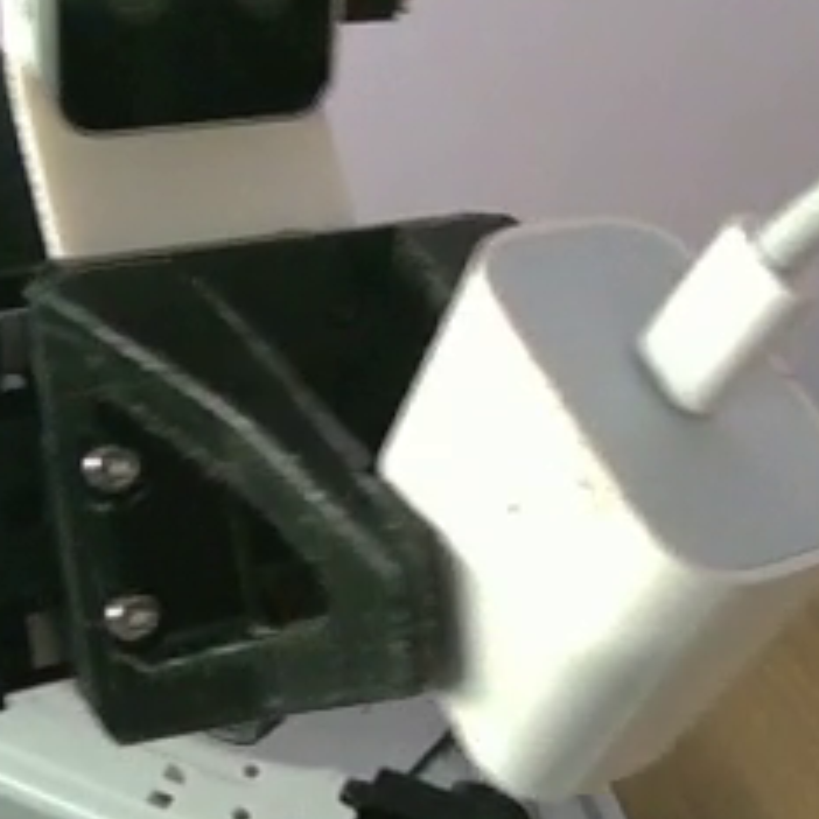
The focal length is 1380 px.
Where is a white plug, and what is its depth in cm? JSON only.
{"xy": [635, 540], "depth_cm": 11.7}
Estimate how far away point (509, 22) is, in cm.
71.3
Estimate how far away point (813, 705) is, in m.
0.581
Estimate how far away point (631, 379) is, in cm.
12.7
